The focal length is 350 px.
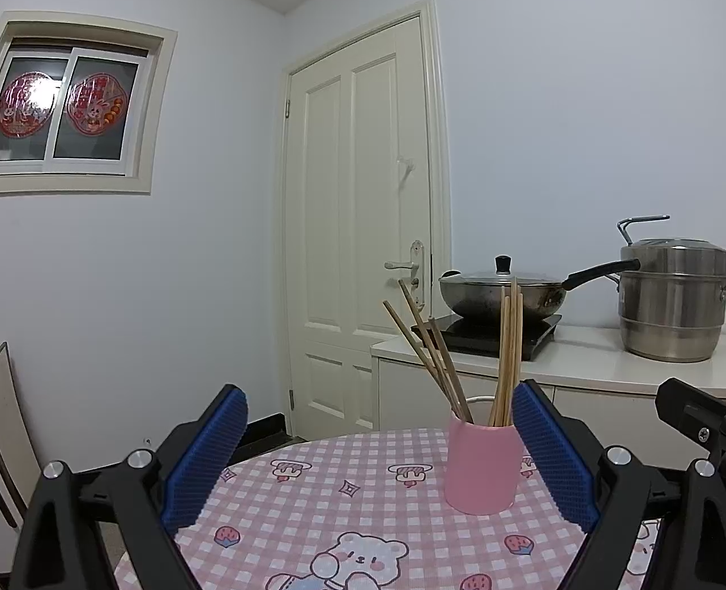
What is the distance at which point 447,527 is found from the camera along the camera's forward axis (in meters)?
0.281

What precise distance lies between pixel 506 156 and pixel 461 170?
16.7cm

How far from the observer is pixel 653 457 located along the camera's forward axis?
0.382 metres

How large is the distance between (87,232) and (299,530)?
139.0cm

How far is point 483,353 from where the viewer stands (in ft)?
2.193

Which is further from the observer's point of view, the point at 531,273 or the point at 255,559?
the point at 531,273

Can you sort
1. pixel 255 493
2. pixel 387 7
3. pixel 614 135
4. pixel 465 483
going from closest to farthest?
pixel 465 483 < pixel 255 493 < pixel 614 135 < pixel 387 7

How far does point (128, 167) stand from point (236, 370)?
1093 millimetres

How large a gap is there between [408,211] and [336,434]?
108.4cm

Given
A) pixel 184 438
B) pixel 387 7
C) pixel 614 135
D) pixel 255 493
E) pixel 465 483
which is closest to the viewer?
pixel 184 438

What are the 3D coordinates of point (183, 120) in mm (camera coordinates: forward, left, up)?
(1325, 843, 795)

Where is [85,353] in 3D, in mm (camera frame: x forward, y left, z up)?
(1073, 1121, -238)

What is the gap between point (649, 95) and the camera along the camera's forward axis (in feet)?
2.110

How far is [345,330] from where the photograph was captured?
149.3 cm

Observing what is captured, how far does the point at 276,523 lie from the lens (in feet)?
0.955

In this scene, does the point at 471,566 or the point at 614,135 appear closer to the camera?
the point at 471,566

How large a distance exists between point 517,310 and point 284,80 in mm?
1838

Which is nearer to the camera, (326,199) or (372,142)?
(372,142)

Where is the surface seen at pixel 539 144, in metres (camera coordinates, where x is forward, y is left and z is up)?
(0.907, -0.539, 0.464)

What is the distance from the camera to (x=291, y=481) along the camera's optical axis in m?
0.372

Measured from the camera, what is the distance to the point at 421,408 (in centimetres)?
68.3

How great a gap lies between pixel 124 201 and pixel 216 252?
505 millimetres

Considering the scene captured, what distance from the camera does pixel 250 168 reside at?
64.05 inches
